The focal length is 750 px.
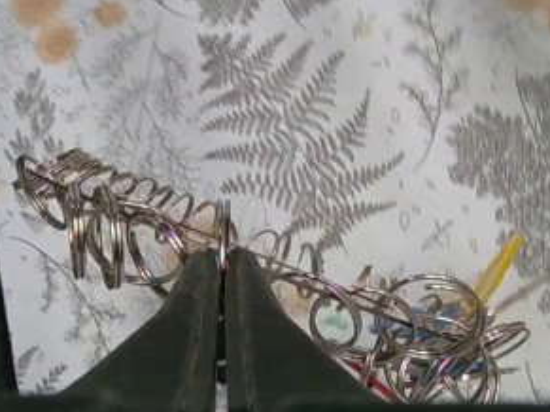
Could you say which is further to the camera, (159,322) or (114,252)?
(114,252)

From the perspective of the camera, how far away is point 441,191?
0.39 m

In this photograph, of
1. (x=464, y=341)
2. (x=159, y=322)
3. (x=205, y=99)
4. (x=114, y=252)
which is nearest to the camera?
(x=159, y=322)

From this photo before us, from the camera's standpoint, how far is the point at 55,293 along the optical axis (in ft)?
1.33

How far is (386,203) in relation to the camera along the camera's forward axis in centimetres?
39.0

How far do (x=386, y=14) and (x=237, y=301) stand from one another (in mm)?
347

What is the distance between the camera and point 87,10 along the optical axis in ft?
1.54

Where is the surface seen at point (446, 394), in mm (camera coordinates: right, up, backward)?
(79, -87, -353)

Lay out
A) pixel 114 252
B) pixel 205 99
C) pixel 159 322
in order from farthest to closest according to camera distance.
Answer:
pixel 205 99 > pixel 114 252 > pixel 159 322

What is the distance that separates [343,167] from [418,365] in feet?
0.36

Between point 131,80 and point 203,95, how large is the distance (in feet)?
0.16

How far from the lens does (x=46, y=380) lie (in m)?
0.39

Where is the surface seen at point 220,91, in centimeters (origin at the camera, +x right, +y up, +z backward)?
(-3.2, 6.7, -43.1)

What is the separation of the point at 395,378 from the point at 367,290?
0.145 feet

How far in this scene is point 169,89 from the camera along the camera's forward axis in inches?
17.19

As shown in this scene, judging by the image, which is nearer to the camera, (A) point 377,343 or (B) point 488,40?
(A) point 377,343

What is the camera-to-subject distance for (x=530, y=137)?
38.9 centimetres

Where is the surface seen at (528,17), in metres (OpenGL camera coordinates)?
(0.139, 0.104, -0.413)

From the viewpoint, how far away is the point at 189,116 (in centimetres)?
42.8

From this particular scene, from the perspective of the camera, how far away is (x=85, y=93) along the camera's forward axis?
0.45 metres

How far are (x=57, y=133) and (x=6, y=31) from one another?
0.298 ft

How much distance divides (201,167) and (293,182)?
0.176ft

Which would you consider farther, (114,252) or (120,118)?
(120,118)
